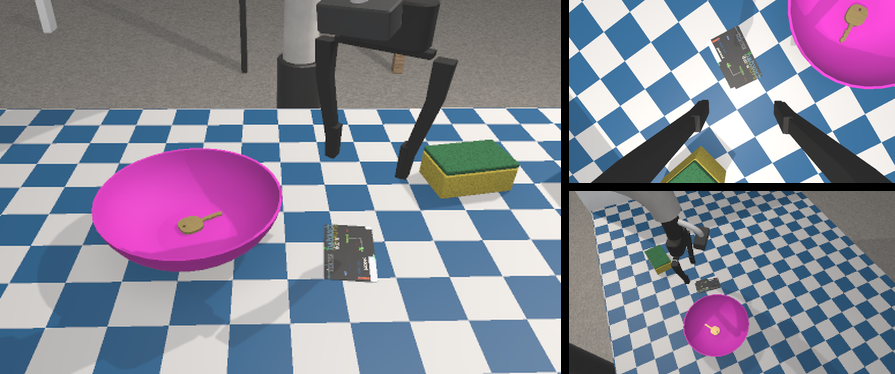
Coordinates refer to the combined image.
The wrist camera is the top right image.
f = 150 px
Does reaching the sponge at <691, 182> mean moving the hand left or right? Left, as far as I can tell.
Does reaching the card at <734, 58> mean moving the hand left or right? Left, as far as I can tell.
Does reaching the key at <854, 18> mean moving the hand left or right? Right, as far as I can tell.
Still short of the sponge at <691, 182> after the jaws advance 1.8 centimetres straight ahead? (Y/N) Y
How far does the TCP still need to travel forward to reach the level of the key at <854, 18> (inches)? 3.1 inches from the fingertips.
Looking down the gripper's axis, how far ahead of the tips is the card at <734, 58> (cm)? 8.3 centimetres ahead.
